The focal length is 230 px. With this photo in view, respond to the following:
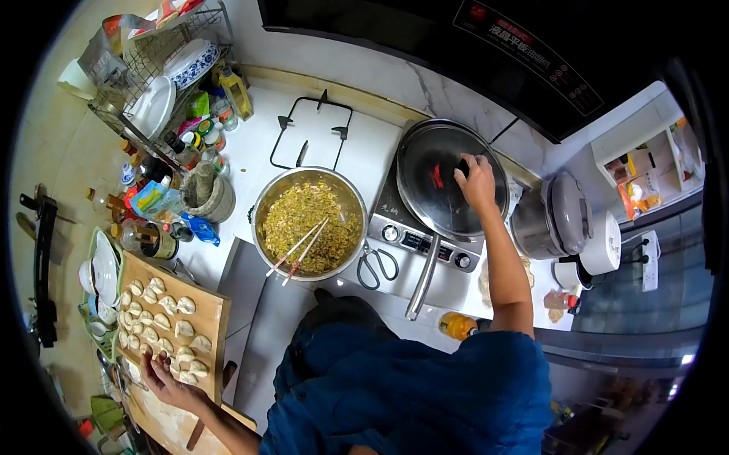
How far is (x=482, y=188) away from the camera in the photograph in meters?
0.44

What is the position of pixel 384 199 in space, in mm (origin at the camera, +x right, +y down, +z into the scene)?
(49, -40, 600)

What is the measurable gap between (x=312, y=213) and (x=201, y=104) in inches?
22.28

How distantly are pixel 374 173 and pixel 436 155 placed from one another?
0.20 meters

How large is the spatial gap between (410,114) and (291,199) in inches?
18.02

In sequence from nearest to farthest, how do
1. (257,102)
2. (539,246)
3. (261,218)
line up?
1. (261,218)
2. (539,246)
3. (257,102)

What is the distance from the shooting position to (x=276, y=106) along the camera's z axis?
2.336 ft

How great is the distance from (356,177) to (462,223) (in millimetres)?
327

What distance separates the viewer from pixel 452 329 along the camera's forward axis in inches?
46.76

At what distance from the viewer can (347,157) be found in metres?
0.70

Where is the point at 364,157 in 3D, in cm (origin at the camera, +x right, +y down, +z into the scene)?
(-0.2, -17.6, 70.6)

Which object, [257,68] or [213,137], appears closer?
[213,137]

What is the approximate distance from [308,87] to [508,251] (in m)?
0.77

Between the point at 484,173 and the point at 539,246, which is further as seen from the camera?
the point at 539,246

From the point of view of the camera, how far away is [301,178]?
0.62 metres

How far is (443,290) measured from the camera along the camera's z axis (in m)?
0.61

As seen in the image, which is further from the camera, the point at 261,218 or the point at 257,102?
the point at 257,102

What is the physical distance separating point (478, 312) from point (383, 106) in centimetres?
75.5

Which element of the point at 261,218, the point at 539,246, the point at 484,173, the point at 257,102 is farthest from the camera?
the point at 257,102

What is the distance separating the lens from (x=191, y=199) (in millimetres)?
527

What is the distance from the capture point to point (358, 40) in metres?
0.45

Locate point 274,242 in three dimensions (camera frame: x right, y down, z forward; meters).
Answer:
(-0.226, 0.069, 0.550)

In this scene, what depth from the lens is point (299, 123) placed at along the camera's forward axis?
0.70 metres
